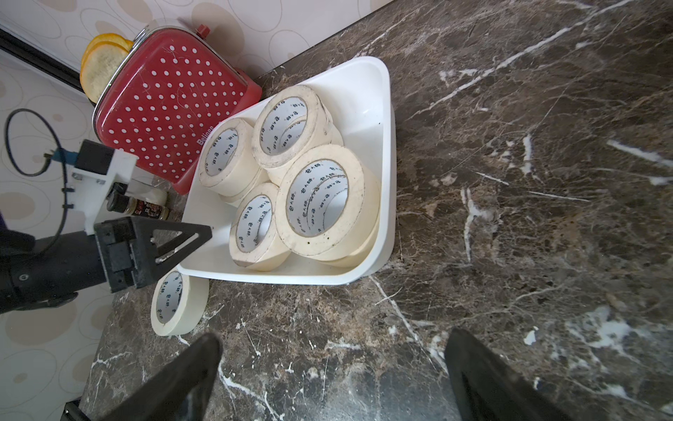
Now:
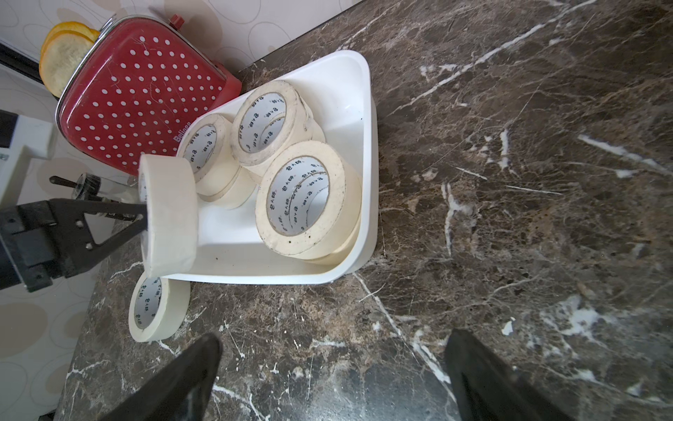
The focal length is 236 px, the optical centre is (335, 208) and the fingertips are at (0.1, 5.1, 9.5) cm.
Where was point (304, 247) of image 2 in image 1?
[322, 248]
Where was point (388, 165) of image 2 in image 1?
[406, 169]
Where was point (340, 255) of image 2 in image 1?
[357, 258]
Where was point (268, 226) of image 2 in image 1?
[287, 227]
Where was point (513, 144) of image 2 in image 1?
[537, 149]
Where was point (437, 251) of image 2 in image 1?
[456, 256]
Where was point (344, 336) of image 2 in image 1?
[360, 339]
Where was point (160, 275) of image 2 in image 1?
[181, 272]
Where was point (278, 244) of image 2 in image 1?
[296, 244]
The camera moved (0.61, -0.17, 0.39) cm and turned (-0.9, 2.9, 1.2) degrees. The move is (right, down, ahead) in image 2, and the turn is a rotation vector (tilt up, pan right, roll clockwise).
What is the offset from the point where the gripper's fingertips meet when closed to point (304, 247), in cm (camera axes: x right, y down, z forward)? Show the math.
In image 1: (322, 248)
Lens distortion: small
With the camera's turn undone = (322, 248) rotated by (0.9, -2.9, -1.2) degrees = (311, 245)
Parallax in x = 311 - 304 = 7 px, too small to triangulate
Depth: about 22.0 cm
Right of the camera: about -2.9 cm
Down from the camera: about 3.3 cm
Offset = (right, down, depth) - fingertips = (-2.9, 3.3, 22.0) - (0.1, 5.1, 9.5) = (-3.0, -1.8, 12.5) cm
Would the fingertips close on that exact spot? no
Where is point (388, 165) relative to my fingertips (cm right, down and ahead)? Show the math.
In image 1: (406, 169)
Lens distortion: small
With the camera's turn undone = (406, 169) rotated by (0.9, -2.9, -1.2) degrees = (392, 164)
Parallax in x = 392 - 388 = 4 px, too small to triangulate
Depth: about 28.7 cm
Right of the camera: about 6.5 cm
Down from the camera: about -5.0 cm
Offset = (right, down, depth) - fingertips = (6.5, -5.0, 28.7) - (0.1, 5.1, 9.5) = (6.4, -10.1, 19.2) cm
Would the fingertips close on that exact spot? no
